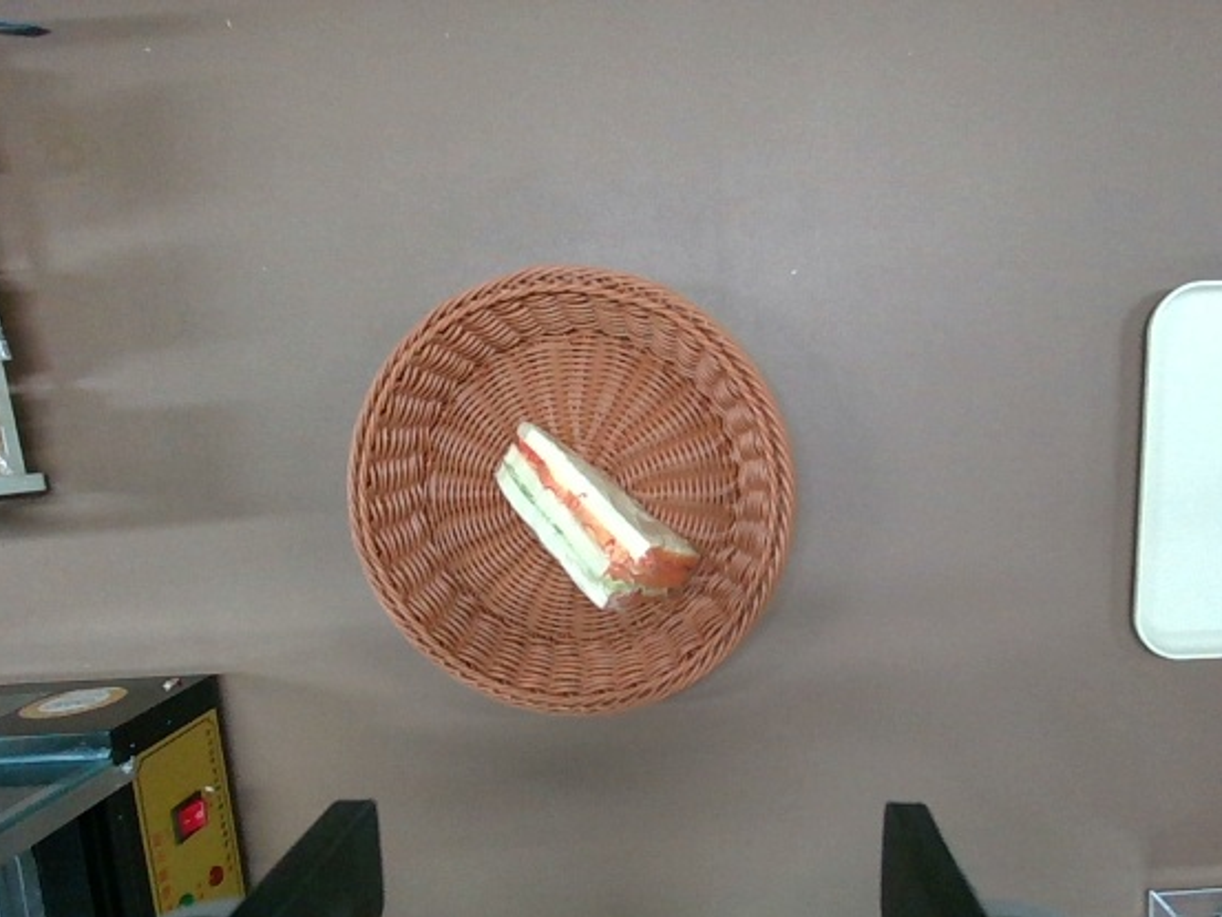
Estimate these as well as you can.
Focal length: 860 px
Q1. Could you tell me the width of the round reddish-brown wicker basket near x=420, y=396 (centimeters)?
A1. around 29.2 cm

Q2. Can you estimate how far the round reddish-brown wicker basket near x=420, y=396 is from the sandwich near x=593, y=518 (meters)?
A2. around 0.160 m

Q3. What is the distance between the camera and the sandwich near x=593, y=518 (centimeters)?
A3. around 51.5 cm

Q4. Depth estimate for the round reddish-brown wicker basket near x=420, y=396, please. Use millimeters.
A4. around 573 mm

